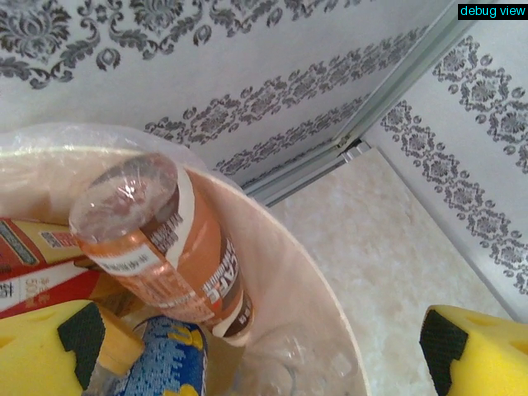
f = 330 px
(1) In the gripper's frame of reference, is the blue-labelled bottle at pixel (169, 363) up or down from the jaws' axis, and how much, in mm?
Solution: 99 mm down.
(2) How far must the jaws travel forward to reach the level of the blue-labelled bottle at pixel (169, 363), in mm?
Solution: The blue-labelled bottle at pixel (169, 363): 60 mm.
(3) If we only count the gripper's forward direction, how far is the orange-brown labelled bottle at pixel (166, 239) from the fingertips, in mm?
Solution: About 50 mm.
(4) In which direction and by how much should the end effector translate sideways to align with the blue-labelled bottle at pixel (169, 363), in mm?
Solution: Just about 54 mm to the left.
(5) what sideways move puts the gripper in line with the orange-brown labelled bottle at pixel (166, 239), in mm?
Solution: It's 41 mm to the left.
